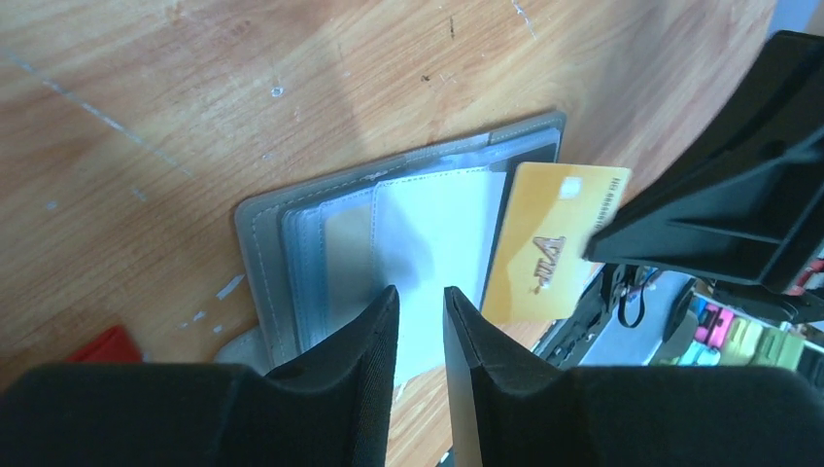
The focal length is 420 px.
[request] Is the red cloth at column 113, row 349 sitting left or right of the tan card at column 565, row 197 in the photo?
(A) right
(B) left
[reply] B
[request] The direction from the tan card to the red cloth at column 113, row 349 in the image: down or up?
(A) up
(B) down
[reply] B
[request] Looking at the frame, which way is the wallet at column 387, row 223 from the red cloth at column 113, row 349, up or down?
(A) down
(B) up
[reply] B
